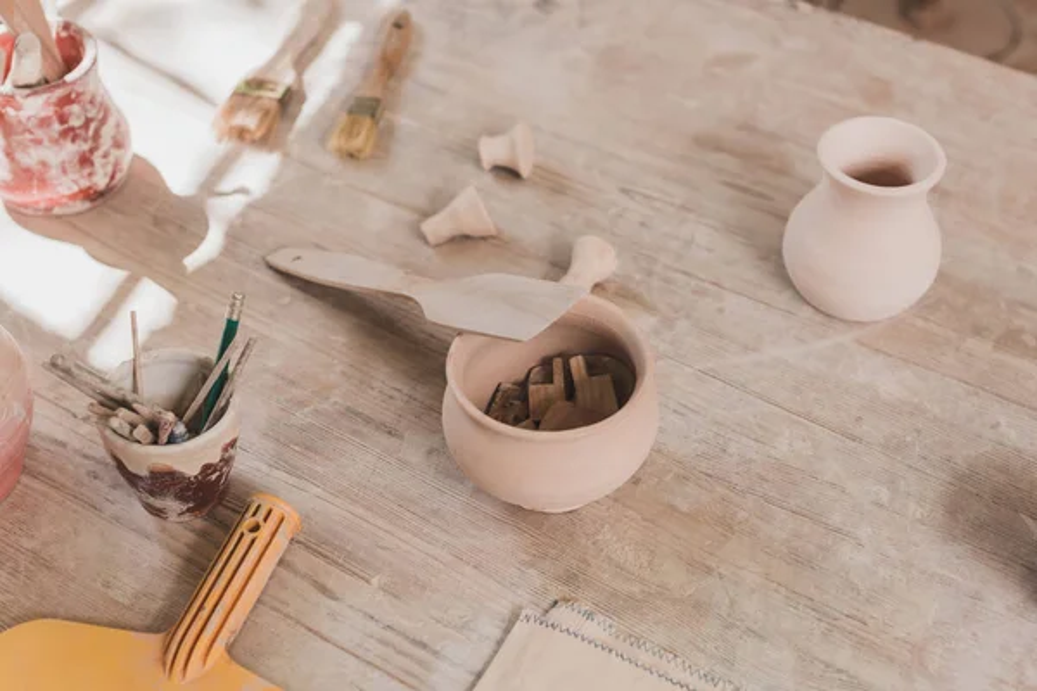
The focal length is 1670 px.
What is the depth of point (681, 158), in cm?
128.5
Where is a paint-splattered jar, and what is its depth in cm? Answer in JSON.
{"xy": [175, 463], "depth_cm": 98.2}
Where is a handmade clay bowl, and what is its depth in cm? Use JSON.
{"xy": [548, 451], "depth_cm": 97.7}
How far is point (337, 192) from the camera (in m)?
1.25
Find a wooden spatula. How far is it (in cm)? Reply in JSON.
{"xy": [443, 296], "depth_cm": 108.1}
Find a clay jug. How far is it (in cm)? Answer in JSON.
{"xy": [868, 221], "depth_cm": 110.5}
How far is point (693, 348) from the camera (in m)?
1.15
